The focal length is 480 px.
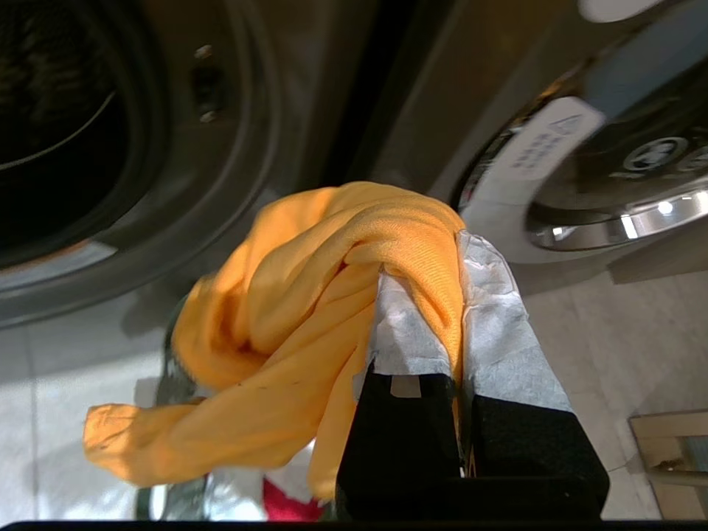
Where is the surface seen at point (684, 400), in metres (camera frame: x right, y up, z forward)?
(0.722, -0.295, 0.967)

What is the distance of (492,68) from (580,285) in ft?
2.863

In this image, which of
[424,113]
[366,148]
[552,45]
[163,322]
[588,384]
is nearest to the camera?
[552,45]

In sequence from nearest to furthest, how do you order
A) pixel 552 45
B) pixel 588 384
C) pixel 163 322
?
pixel 552 45, pixel 163 322, pixel 588 384

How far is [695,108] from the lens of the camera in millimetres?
372

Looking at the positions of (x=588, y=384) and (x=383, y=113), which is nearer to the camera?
(x=383, y=113)

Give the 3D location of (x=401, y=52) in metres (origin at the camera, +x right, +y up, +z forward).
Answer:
(0.031, 0.137, 0.304)

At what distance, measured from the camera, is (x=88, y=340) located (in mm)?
624

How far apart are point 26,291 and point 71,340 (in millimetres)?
129

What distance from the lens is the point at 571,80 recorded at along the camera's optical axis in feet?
0.968

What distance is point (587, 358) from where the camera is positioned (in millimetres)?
964

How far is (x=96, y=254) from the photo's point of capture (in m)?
0.483

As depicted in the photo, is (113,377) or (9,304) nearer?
(9,304)

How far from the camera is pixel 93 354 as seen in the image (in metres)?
0.683

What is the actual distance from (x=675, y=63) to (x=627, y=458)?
859 mm

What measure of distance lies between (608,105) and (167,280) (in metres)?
0.448

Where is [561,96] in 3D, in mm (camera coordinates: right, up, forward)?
(140, 114, 308)

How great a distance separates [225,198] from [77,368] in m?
0.461

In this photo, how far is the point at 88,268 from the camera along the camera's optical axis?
1.627 feet

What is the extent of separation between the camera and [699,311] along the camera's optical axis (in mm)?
1064

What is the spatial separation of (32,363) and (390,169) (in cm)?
53.9

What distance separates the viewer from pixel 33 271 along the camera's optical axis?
1.589 feet

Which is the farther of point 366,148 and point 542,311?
point 542,311
